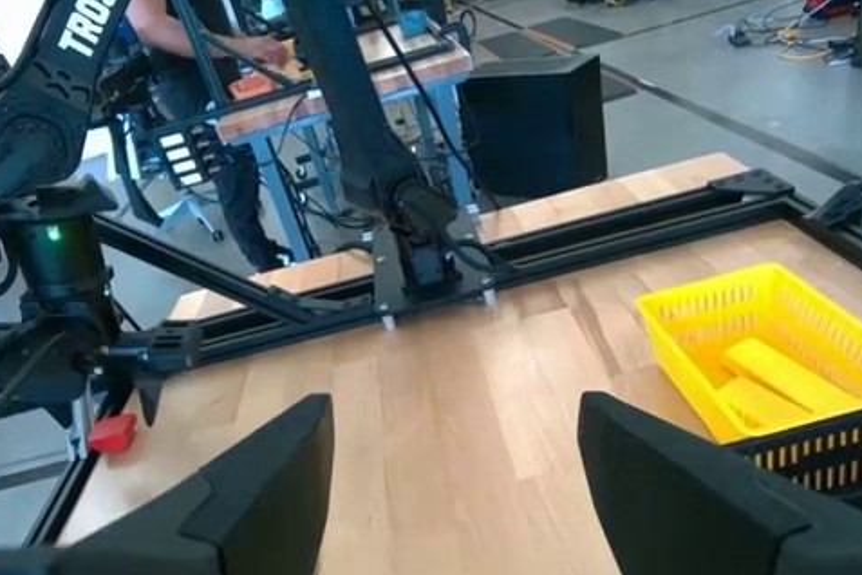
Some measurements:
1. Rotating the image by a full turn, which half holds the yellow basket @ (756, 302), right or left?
right
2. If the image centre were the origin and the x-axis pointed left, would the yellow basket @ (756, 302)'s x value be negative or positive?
negative
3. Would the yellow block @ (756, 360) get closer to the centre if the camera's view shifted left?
no
